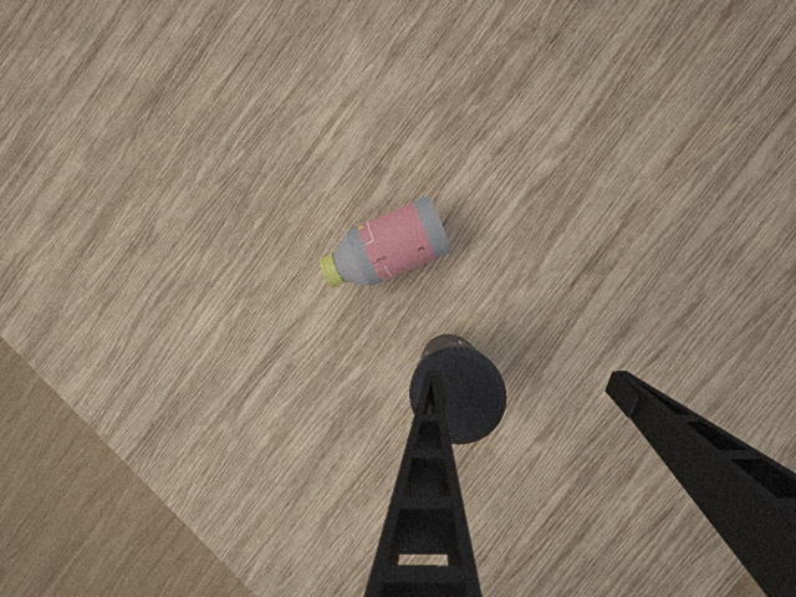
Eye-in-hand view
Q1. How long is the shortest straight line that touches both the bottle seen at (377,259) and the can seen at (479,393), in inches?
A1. roughly 2.6 in

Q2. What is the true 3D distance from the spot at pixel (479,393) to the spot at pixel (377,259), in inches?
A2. roughly 5.6 in

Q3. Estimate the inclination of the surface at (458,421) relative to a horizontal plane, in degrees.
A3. roughly 0°

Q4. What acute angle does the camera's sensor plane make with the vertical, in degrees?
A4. roughly 82°

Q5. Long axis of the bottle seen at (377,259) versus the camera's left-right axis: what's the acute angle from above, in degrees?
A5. roughly 22°

